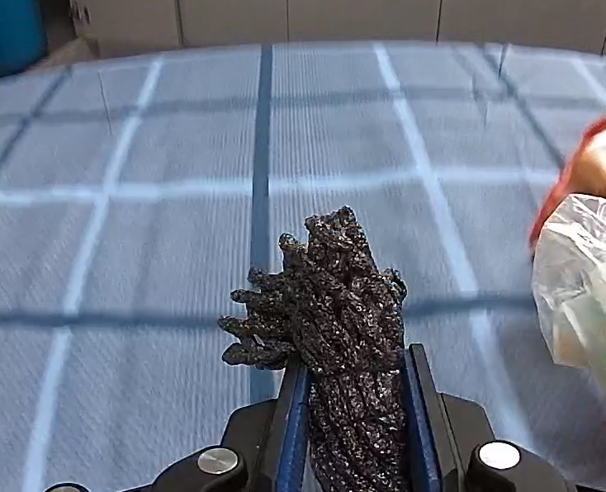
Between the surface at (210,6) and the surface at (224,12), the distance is 52 mm.
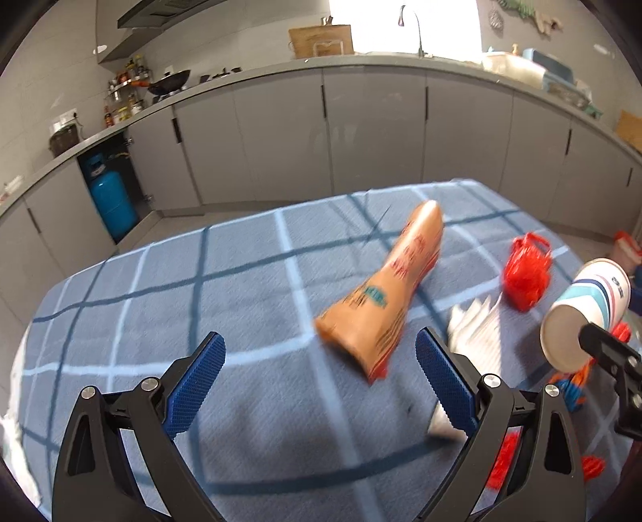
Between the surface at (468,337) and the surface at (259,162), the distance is 1204 mm.
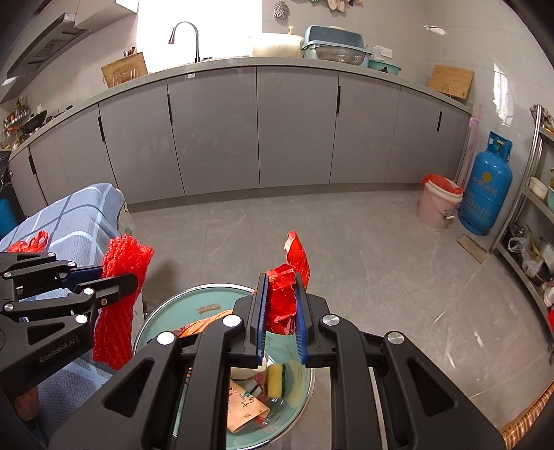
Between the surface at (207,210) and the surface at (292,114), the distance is 672 mm.
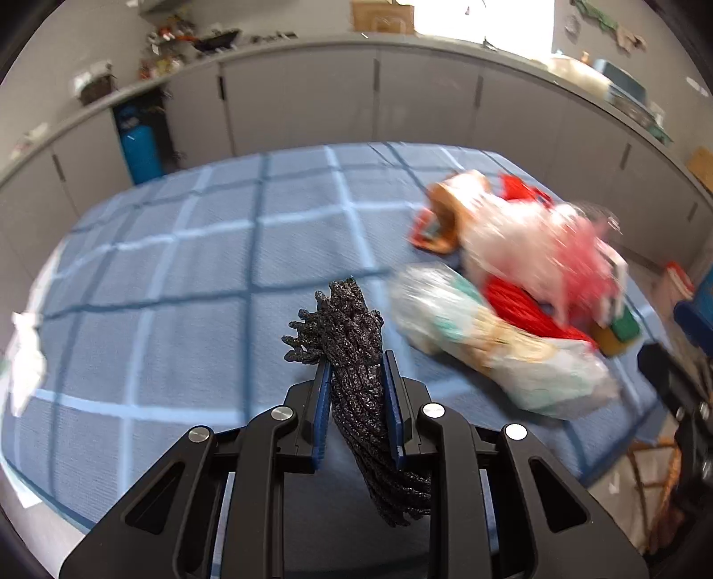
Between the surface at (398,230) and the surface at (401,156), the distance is 208 mm.
